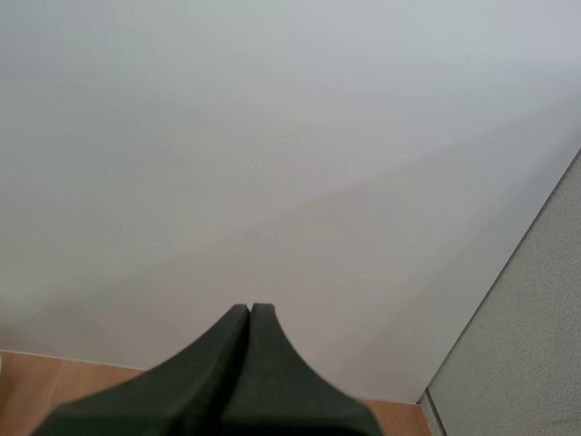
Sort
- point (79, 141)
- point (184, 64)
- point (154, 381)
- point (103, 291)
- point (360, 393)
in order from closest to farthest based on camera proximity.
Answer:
point (154, 381)
point (184, 64)
point (79, 141)
point (103, 291)
point (360, 393)

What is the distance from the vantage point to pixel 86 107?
0.40 m

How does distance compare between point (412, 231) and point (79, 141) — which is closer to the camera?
point (79, 141)

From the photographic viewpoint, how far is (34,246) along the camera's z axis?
0.49 metres

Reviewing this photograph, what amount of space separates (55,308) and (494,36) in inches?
27.79

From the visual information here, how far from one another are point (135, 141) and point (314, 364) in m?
0.48

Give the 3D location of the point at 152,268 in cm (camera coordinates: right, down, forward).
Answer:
(-20.5, 6.9, 51.5)

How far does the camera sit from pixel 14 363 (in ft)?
1.90

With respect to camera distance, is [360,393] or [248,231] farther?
[360,393]

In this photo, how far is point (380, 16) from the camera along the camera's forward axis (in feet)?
1.21

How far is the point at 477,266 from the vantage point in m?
0.55

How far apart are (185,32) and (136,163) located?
0.17 m

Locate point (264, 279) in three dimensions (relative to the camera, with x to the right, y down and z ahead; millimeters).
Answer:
(-43, 88, 537)

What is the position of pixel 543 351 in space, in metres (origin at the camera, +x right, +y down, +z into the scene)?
(0.337, 0.174, 0.468)

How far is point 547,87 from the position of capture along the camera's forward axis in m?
0.42

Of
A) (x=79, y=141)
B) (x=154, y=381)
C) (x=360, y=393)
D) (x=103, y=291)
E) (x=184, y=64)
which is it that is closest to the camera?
(x=154, y=381)

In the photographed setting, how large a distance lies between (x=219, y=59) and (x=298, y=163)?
15.0 cm

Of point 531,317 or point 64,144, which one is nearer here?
point 64,144

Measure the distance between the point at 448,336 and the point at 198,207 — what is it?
1.594 feet

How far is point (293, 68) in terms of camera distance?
1.280 feet

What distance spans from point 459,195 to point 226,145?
0.32 m

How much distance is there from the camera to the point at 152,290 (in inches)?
21.07

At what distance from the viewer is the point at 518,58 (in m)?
0.40
